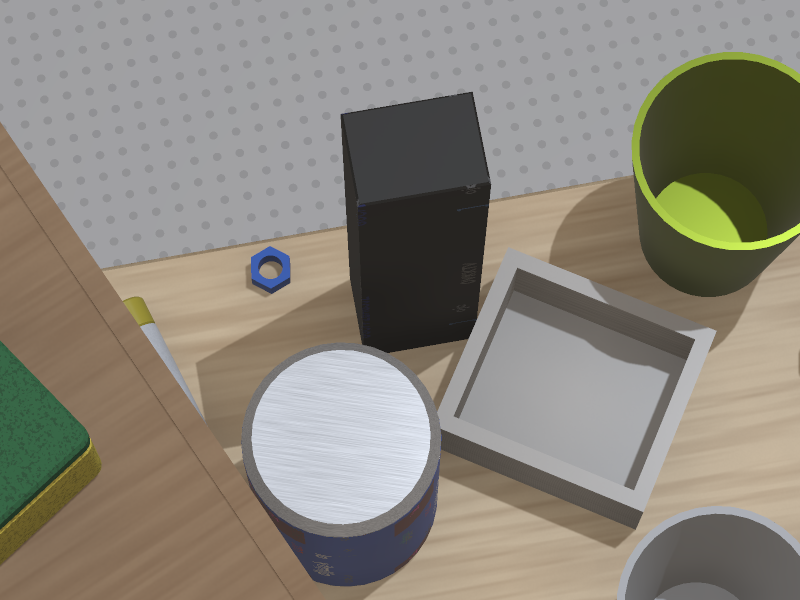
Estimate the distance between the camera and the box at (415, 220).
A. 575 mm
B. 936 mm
B. 936 mm

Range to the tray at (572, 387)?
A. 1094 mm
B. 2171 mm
A. 1094 mm

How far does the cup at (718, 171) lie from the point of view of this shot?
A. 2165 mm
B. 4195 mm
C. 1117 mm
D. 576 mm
C. 1117 mm

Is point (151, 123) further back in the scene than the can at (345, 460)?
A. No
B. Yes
B. Yes

